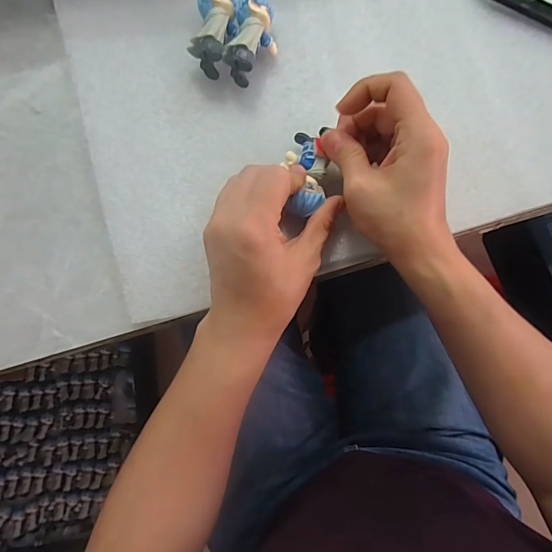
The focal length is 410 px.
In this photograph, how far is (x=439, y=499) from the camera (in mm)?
306

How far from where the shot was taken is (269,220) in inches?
8.89

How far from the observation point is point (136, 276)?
282 mm

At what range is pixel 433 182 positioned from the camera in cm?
23.3

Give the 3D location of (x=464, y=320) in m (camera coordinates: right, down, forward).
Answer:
(0.116, 0.027, 0.241)

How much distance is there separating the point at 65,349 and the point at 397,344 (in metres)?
0.319

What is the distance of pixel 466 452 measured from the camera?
0.416 metres

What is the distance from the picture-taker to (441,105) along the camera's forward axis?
309mm

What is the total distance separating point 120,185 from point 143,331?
0.104m

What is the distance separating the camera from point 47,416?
94.6cm

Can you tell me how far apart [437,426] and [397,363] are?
7.6 cm

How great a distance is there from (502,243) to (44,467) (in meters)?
1.030

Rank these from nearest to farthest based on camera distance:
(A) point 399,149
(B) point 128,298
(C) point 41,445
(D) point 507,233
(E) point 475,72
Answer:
(A) point 399,149 → (B) point 128,298 → (E) point 475,72 → (D) point 507,233 → (C) point 41,445

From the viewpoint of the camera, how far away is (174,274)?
28.5 cm

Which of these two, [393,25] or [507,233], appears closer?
[393,25]

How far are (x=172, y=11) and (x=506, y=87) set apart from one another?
0.876 ft

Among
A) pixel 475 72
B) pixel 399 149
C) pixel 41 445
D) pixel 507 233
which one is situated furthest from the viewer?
pixel 41 445

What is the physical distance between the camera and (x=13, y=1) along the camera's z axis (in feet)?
1.080

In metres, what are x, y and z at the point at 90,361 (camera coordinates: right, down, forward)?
(-0.426, 0.199, 0.967)

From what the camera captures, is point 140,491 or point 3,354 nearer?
point 140,491

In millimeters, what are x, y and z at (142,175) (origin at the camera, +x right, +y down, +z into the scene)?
(-94, -71, 298)

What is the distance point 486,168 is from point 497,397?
167 millimetres

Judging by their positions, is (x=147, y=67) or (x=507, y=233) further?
(x=507, y=233)
